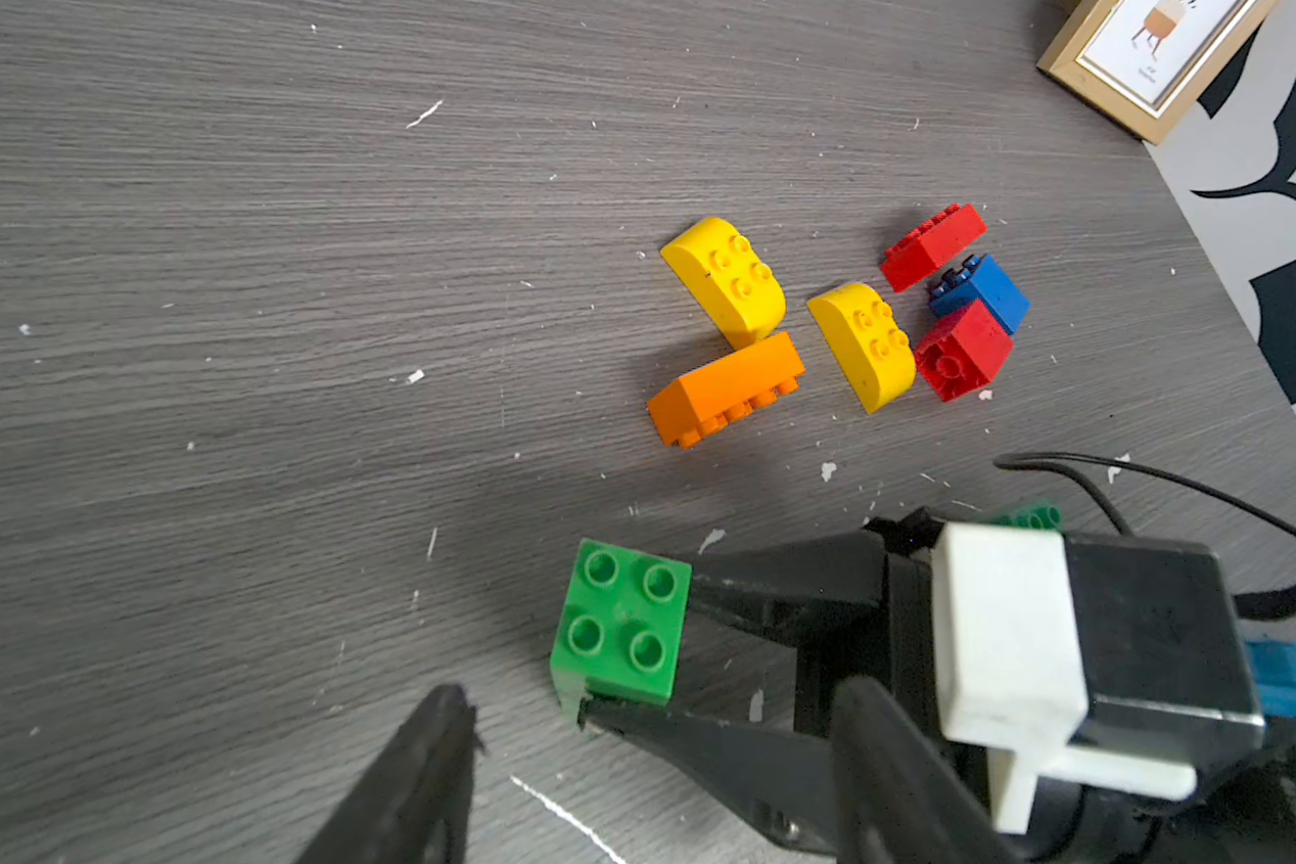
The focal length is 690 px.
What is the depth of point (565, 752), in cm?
22.9
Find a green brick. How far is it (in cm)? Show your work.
Pixel: (620, 636)
Edges: (560, 623), (680, 645)
Span in pixels = √((680 − 560)² + (645 − 623)²) = 122 px
Real span ≈ 3.1 cm
Depth = focal length × real span ÷ span in pixels = 690 × 3.1 ÷ 122 = 17.5 cm
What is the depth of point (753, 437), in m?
0.314
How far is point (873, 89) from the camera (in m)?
0.474
